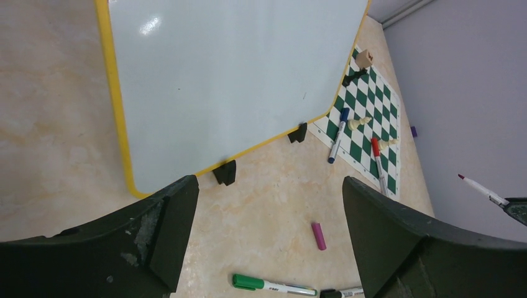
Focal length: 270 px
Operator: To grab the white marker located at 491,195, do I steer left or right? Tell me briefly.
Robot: From what I can see, right.
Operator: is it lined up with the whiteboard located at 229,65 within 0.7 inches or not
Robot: No
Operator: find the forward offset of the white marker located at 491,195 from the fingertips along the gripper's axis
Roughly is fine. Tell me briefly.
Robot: The white marker located at 491,195: 3 inches.
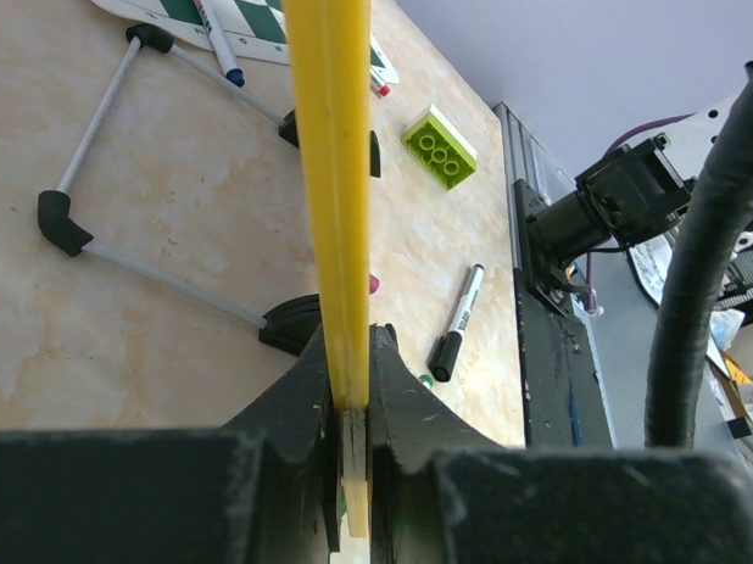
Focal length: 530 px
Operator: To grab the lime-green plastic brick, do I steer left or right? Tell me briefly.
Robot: From what I can see, right.
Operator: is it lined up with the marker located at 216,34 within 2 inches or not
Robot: No
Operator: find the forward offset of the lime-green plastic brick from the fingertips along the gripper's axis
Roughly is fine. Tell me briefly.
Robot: The lime-green plastic brick: 12 inches.
